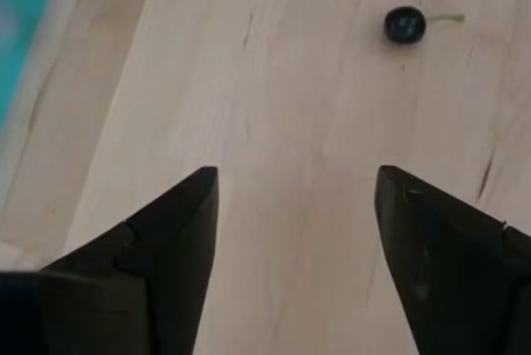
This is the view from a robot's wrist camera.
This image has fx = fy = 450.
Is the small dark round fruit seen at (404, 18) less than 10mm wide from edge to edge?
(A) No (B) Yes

(A)

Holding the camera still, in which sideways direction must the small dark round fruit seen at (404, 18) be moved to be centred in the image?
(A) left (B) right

(A)

